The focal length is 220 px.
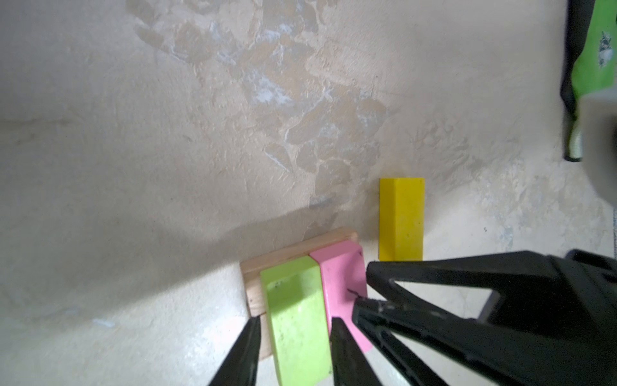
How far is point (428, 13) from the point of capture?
0.175 metres

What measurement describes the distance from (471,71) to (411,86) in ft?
0.260

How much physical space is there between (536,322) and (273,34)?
0.623 feet

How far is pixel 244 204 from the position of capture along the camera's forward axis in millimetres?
127

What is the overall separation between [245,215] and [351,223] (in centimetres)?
7.6

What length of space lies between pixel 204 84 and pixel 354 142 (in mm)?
101

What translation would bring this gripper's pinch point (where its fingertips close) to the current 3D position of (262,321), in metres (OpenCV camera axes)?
(-0.018, 0.019, 0.025)

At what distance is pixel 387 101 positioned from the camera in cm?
16.3

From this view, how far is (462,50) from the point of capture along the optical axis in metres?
0.193

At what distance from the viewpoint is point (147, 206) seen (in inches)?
4.29

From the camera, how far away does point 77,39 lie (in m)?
0.096

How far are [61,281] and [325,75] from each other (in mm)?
172

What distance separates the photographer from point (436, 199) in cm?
19.0

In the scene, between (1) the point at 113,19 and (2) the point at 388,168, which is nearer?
(1) the point at 113,19

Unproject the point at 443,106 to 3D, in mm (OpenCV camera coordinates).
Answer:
(129, -65, 187)

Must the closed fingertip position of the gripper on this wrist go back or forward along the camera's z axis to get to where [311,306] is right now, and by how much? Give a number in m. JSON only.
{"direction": "forward", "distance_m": 0.020}

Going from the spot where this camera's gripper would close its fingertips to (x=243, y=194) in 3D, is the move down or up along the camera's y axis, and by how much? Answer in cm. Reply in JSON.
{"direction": "up", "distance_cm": 4.7}

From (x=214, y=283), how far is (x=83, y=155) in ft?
0.282

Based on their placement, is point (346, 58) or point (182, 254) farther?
point (346, 58)

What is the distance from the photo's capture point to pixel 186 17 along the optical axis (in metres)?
0.111

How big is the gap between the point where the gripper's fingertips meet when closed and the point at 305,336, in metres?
0.031

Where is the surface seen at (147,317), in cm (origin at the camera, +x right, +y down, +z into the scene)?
(-7.6, 6.3, 11.1)

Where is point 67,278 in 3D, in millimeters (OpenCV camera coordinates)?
(-105, 39, 99)

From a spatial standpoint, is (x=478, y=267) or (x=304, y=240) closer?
(x=478, y=267)

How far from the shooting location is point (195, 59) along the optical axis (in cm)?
11.4
